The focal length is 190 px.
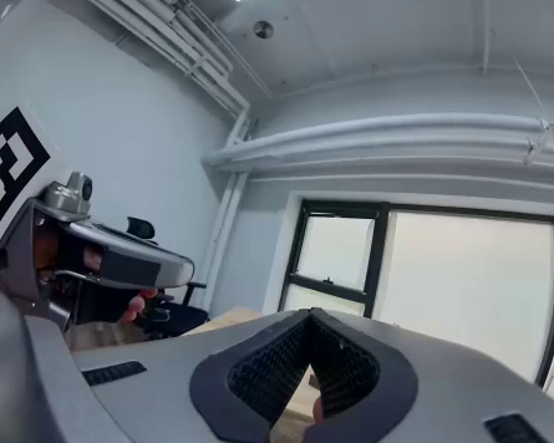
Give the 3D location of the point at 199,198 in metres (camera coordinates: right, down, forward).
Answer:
(-0.938, -0.273, 2.235)

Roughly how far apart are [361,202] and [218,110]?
84.33 inches

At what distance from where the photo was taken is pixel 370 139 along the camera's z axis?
114.0 cm

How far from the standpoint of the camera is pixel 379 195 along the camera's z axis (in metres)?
1.42

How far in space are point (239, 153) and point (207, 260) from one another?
122.1 centimetres

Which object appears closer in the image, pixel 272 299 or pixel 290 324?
pixel 290 324

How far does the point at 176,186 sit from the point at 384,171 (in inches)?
82.88

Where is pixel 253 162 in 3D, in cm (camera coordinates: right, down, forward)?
(-25.4, -61.0, 190.9)

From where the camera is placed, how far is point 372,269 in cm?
144.1

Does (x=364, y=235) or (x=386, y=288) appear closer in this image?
(x=386, y=288)

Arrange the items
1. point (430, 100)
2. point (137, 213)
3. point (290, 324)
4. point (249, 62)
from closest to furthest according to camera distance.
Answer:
1. point (290, 324)
2. point (430, 100)
3. point (137, 213)
4. point (249, 62)

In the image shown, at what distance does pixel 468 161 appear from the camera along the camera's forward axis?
87.8 cm

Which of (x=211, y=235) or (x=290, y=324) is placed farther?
(x=211, y=235)

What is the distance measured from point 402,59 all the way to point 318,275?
2.44 meters

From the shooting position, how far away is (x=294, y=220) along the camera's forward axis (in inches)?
78.74

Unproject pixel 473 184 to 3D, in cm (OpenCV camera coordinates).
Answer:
(138.5, -26.4, 88.6)

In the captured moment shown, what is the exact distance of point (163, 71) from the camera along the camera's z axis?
1.66 metres

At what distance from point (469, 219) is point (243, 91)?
9.963 feet

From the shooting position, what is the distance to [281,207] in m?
1.93

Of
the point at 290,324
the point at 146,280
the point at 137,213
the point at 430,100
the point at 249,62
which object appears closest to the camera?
the point at 290,324

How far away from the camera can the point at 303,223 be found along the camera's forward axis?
2.03 m

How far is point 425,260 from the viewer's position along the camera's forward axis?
124.4 centimetres

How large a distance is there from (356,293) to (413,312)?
0.52m
